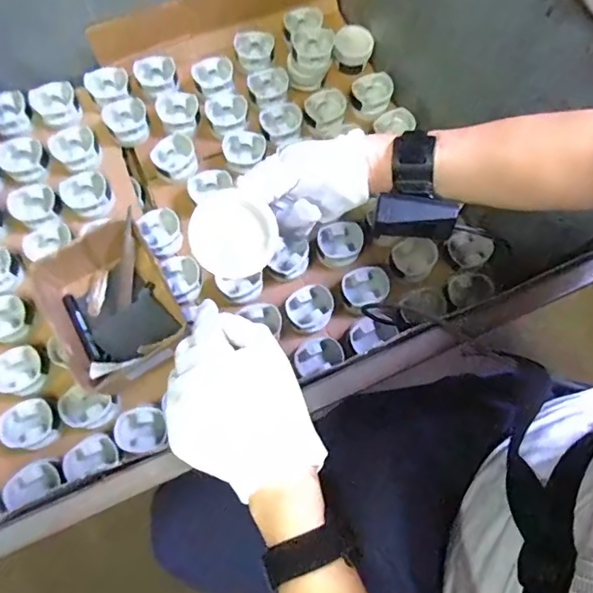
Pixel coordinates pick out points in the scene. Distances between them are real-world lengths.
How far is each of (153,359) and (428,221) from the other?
1.436 ft

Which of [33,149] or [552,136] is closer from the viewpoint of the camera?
[552,136]

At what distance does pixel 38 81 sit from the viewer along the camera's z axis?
87.4 centimetres

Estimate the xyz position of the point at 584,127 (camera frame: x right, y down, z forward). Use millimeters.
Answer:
(218, -128, 360)

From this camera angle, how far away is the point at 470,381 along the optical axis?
1.559 feet

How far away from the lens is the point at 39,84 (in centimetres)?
87.6

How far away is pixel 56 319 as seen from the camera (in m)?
0.69

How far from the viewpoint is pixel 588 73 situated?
0.52 meters

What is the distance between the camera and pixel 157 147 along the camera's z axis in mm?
840

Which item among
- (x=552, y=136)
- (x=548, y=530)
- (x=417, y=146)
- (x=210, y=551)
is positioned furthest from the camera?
(x=210, y=551)

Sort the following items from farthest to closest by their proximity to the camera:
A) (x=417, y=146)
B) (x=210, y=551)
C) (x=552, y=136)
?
(x=210, y=551) > (x=417, y=146) > (x=552, y=136)

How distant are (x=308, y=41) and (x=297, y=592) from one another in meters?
0.85

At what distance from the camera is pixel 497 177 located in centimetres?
39.3

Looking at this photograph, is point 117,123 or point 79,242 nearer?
point 79,242

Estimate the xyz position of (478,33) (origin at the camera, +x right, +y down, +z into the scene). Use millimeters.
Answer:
(252, -364, 656)

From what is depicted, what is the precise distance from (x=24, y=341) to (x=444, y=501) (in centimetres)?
67.5

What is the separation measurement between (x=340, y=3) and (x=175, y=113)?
412mm

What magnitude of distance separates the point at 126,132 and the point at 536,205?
70.9cm

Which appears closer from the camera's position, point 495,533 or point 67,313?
point 495,533

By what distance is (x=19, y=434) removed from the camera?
0.70 meters

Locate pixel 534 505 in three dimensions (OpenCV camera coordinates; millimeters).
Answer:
(171, 150, 344)

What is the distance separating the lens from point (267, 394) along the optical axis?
0.34 m

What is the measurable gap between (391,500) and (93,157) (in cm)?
73.4
